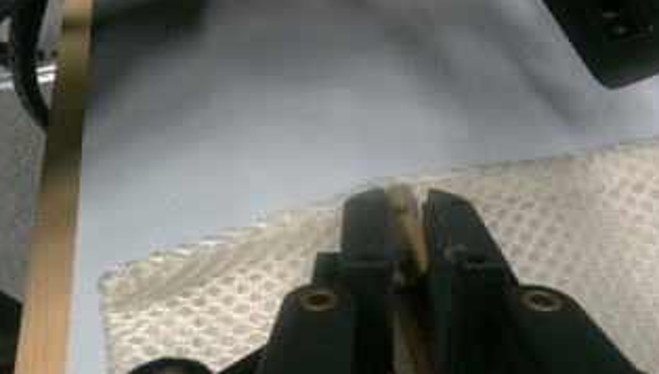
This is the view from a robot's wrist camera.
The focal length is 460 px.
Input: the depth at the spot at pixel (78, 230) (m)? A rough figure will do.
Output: Approximately 0.13 m
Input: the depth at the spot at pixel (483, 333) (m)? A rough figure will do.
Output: Approximately 0.07 m
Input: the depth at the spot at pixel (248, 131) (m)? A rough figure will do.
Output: Approximately 0.14 m
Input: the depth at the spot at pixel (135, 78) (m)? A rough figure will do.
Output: Approximately 0.16 m
